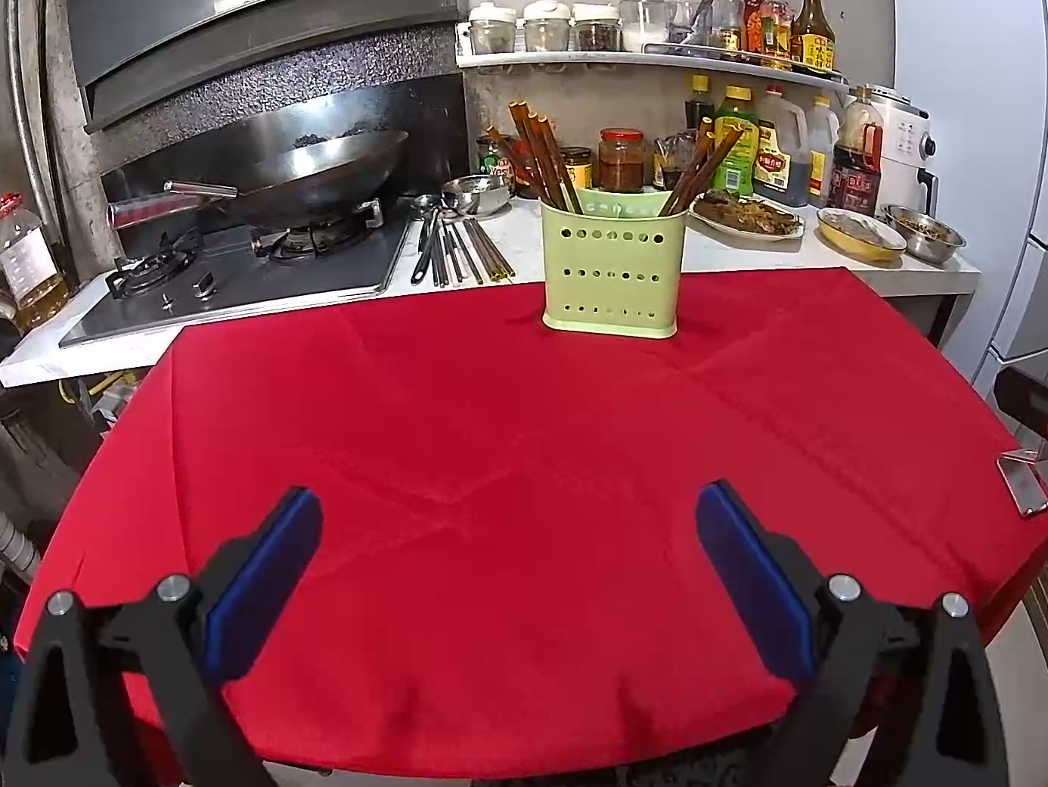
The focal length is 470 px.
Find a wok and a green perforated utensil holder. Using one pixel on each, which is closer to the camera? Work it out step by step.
Wok: pixel (301, 185), depth ≈ 56.2 cm
Green perforated utensil holder: pixel (612, 260), depth ≈ 42.9 cm
Compare the depths: 42.9 < 56.2
Closer to the camera: green perforated utensil holder
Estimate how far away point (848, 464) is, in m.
0.30
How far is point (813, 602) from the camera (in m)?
0.06
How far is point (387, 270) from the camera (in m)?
0.63
